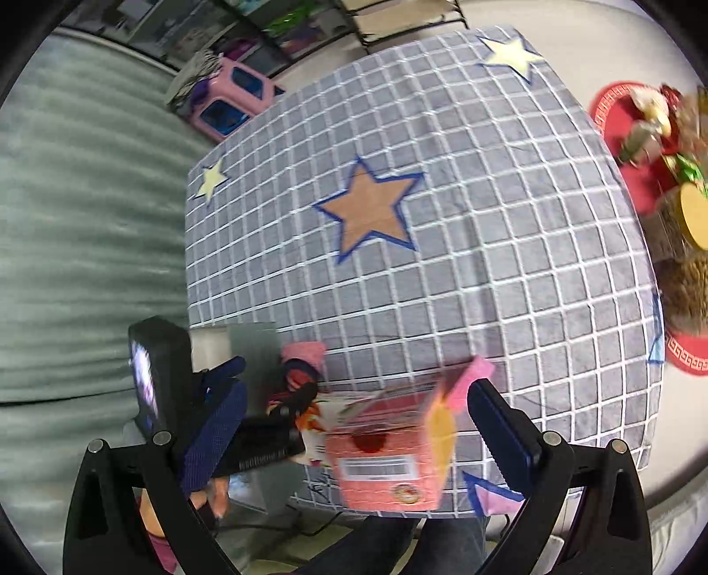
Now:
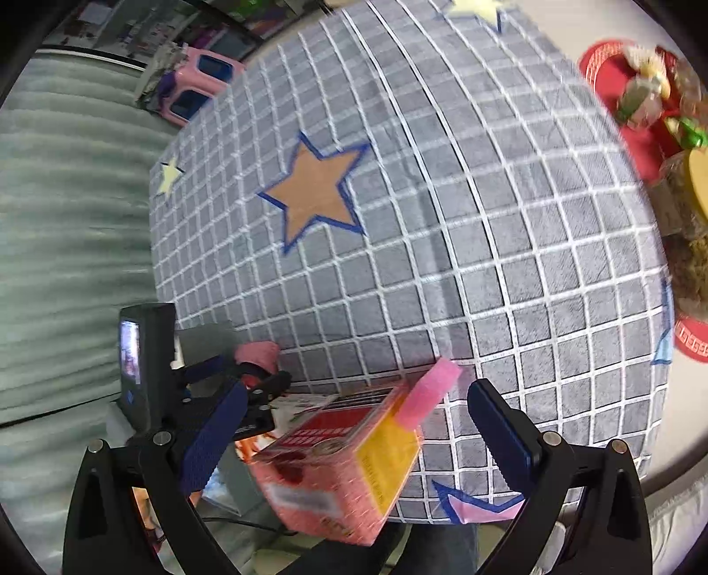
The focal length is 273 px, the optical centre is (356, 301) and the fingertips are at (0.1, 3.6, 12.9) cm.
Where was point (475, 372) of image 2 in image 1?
[505, 368]
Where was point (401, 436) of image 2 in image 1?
[441, 427]
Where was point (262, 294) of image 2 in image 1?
[312, 298]
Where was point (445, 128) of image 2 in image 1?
[485, 166]
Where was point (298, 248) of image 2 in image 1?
[352, 258]
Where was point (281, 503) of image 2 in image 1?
[351, 478]
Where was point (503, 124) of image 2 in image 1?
[531, 166]
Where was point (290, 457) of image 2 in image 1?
[369, 428]
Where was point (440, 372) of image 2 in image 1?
[475, 368]
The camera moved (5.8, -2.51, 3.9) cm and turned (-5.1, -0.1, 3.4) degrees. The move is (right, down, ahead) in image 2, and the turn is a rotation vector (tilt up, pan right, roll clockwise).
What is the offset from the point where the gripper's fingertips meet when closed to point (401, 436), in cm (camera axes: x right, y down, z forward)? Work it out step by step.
Match in image 1: (441, 427)
Lens distortion: too large to triangulate
Depth ≈ 21.2 cm
Right of the camera ≈ 3.8 cm
Down from the camera ≈ 11.6 cm
Offset = (right, down, depth) - fingertips = (3.8, 11.6, 21.2) - (0.1, 3.6, 12.9) = (3.7, 8.0, 8.3) cm
Would the fingertips close on that exact spot? no
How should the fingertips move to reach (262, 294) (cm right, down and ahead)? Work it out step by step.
Match in image 1: (312, 298)
Lens distortion: too large to triangulate
Depth ≈ 33.1 cm
Right of the camera ≈ -11.9 cm
Down from the camera ≈ -0.9 cm
Offset = (right, down, depth) - fingertips = (-11.9, -0.9, 33.1) - (0.1, 3.6, 12.9) = (-12.0, -4.5, 20.2) cm
Would the fingertips close on that exact spot? no
